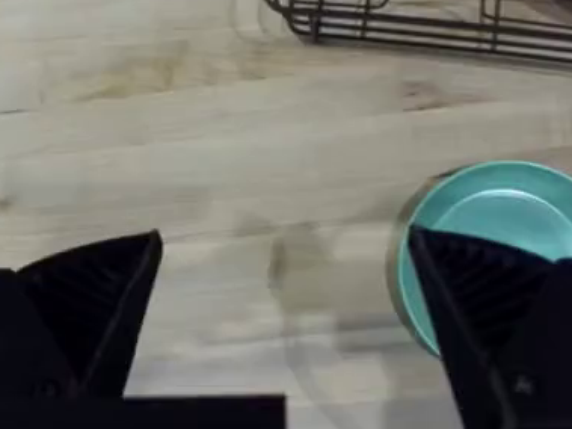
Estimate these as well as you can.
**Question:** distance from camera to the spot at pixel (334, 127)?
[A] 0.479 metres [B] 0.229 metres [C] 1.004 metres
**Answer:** [A] 0.479 metres

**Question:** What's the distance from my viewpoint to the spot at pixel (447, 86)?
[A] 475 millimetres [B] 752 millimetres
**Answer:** [A] 475 millimetres

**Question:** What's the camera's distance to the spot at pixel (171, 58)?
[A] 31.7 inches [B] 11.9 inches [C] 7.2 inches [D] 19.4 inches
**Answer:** [D] 19.4 inches

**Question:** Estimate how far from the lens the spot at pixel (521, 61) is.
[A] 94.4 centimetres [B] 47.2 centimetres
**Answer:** [B] 47.2 centimetres

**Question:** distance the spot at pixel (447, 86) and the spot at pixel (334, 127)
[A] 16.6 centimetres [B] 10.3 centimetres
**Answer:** [B] 10.3 centimetres

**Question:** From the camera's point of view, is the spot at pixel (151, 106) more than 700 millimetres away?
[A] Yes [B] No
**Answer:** [B] No

